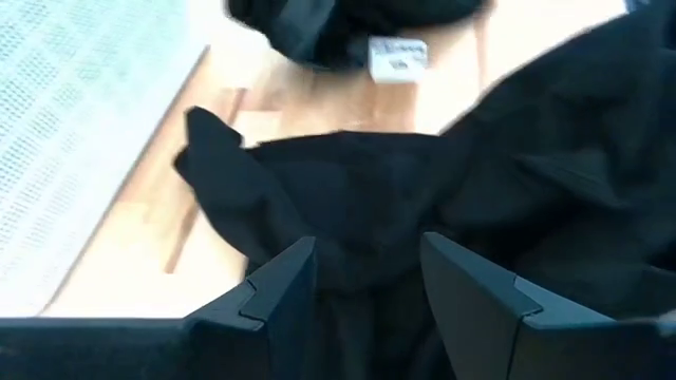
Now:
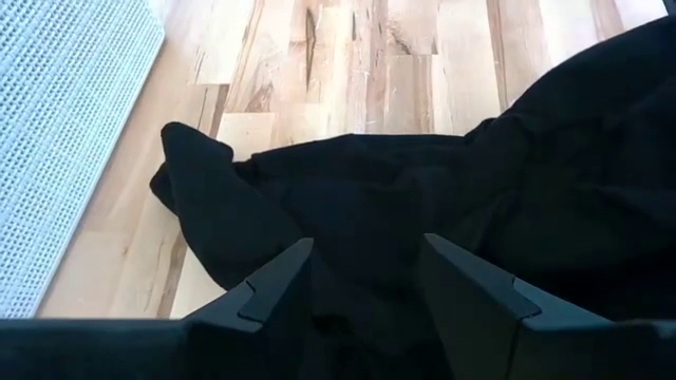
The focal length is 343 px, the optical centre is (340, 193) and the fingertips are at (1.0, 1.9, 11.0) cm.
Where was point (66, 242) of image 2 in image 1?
[102, 210]
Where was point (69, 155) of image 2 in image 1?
[113, 141]
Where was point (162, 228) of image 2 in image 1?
[179, 199]
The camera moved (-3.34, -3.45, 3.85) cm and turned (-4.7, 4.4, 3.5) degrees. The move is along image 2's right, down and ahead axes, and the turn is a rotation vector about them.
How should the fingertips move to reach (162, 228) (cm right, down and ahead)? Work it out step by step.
Same point in image 1: (179, 199)
Lens distortion: small
Corrected for the turn = (179, 199) rotated by (4.7, -4.4, -3.5) degrees = (145, 182)
Parallax in y = 182 - 228 = -46 px
Pixels from centre = 182 - 193 = -11 px
Depth = (focal length * move down - pixels from centre * move ahead) / parallax = (343 * (-3.45) - (-11) * 3.85) / (-46) = (-1183.35 - (-42.35)) / (-46) = -1141 / (-46) = 24.8 cm
Right of the camera = (x - centre x) * depth / focal length = (162 - 340) * 24.8 / 343 = -12.9 cm
Down from the camera = (y - centre y) * depth / focal length = (228 - 193) * 24.8 / 343 = 2.5 cm
From the fingertips = (right, down, depth) - fingertips = (-12.9, 2.5, 24.8) - (1.0, 1.9, 11.0) = (-13.9, 0.6, 13.8) cm
If I closed now, would that point be between the fingertips? no
